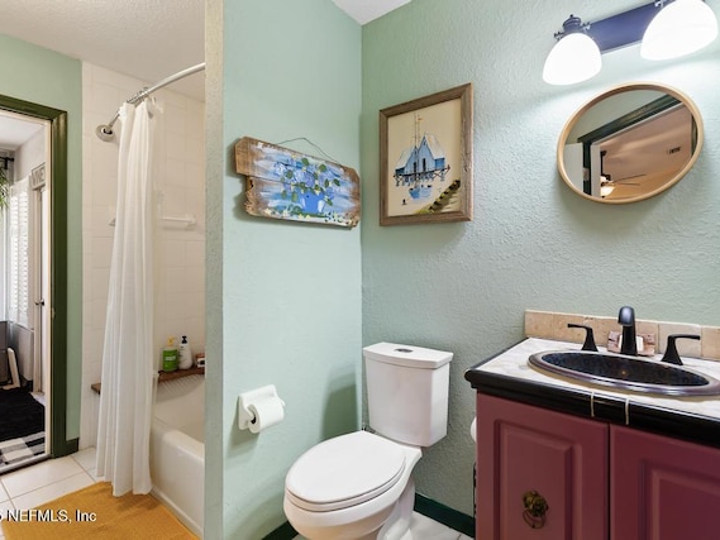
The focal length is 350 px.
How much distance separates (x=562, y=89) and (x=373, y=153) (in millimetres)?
911

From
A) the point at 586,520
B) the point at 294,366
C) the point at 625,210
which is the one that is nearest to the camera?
the point at 586,520

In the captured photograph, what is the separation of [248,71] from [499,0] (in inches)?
44.4

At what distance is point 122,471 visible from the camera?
1.79 m

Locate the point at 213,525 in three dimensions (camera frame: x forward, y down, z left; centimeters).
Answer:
(137, 99, 57)

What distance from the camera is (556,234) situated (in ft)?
4.67

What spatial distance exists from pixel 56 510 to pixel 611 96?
10.1 ft

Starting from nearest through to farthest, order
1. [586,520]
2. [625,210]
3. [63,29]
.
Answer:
[586,520] < [625,210] < [63,29]

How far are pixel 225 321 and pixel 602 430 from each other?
1210mm

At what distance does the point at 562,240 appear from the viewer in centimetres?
141

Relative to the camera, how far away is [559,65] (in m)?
1.31

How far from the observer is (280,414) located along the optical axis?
143cm

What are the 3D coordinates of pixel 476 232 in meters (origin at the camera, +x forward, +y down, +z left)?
(1.61, -0.17, -0.53)

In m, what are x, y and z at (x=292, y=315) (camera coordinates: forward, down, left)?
(1.61, 0.21, 0.31)

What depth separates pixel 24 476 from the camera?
79.4 inches

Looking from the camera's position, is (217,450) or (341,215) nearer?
(217,450)

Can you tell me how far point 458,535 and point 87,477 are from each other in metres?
2.05

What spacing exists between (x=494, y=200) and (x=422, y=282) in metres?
0.51

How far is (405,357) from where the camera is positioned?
1544mm

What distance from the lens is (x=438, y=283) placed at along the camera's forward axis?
1.73 m

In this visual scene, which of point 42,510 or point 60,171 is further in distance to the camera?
point 60,171

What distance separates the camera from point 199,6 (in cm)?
184

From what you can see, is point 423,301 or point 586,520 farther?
point 423,301
